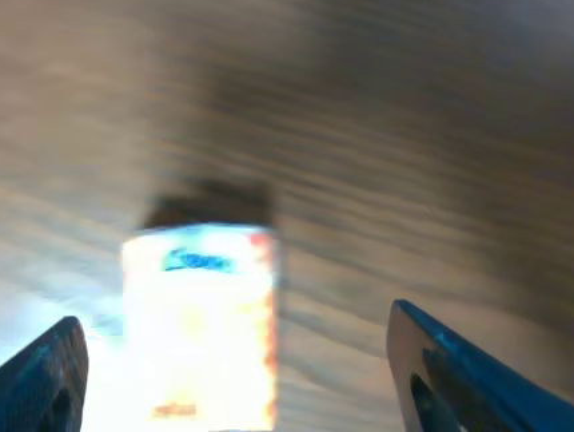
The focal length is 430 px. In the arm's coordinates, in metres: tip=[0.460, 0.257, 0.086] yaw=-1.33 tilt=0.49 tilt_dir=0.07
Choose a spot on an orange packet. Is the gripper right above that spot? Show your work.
Orange packet: at (198, 266)
Where the gripper would land: (210, 297)
Gap right in the picture ~ -0.006 m
Gap up in the picture ~ 0.011 m
Picture right, in the arm's axes = (cos(yaw), sin(yaw)) = (cos(-1.33), sin(-1.33)) = (0.238, -0.971)
Picture up, in the arm's axes = (-sin(yaw), cos(yaw)) = (0.971, 0.238)
Move = gap right * picture right + gap up * picture up = -0.006 * (0.238, -0.971) + 0.011 * (0.971, 0.238) = (0.009, 0.008) m
Goal = tip + move = (0.460, 0.257) + (0.009, 0.008) = (0.469, 0.265) m
Length of the move = sqrt(0.009**2 + 0.008**2) = 0.012 m
Lined up (within 0.02 m)? 0.012 < 0.02, so yes
